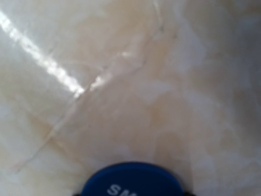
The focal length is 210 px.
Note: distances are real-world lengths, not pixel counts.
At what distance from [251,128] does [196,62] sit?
1.54 inches

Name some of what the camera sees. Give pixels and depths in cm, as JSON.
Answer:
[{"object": "loose blue button", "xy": [132, 179], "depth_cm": 8.3}]

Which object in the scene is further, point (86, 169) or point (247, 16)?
point (86, 169)

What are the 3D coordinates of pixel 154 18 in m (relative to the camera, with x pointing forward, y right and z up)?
(0.065, 0.008, 0.026)

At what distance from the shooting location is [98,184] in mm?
85

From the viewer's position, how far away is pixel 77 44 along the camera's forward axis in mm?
68

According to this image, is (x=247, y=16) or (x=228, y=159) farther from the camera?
(x=228, y=159)

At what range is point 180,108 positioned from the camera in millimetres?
76

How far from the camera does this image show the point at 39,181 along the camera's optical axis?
8.9 centimetres

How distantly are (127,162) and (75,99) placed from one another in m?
0.03

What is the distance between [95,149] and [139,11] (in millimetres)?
55

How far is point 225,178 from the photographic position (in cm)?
8.9

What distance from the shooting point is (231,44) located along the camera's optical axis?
68mm

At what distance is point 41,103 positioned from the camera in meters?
0.07

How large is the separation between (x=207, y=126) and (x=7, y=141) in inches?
3.32

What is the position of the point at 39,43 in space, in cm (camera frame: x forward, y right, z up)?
(6.8, -3.1, 1.9)

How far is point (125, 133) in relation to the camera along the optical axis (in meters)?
0.08
